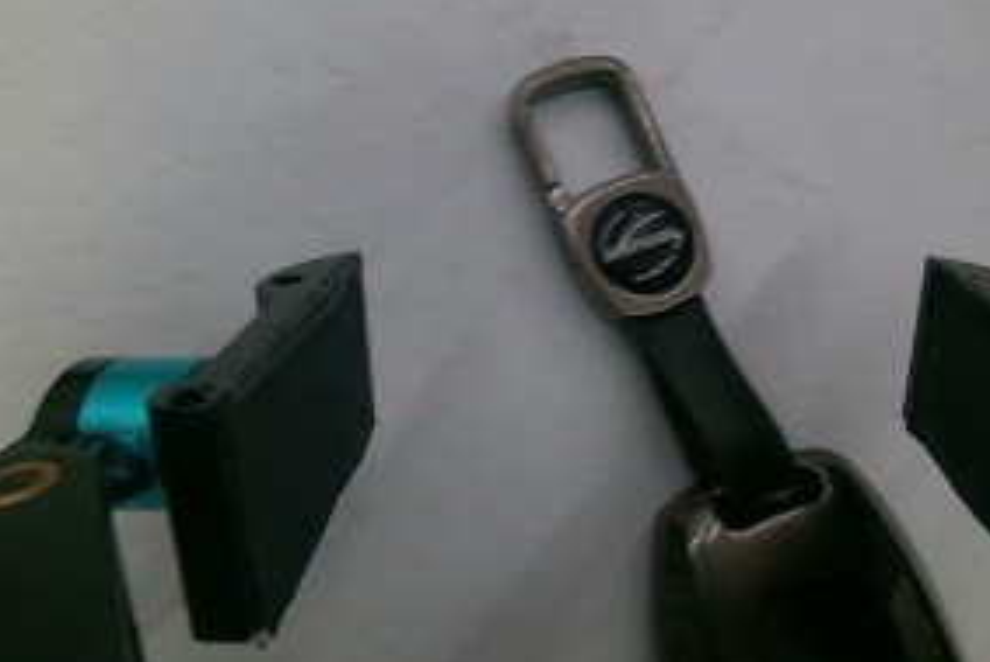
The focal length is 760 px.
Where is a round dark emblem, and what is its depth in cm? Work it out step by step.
Position in the image: (641, 229)
Opposite edges: (596, 243), (694, 243)
Apparent size = 694 - 596 = 98 px
True size ≈ 1.5 cm
Distance from the camera = focal length · true size / apparent size = 760 · 1.5 / 98 = 11.6 cm
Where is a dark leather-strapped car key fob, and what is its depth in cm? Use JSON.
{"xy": [792, 590], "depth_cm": 10.1}
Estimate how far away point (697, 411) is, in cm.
11.1
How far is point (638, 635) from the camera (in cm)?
11.0
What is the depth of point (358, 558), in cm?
10.7
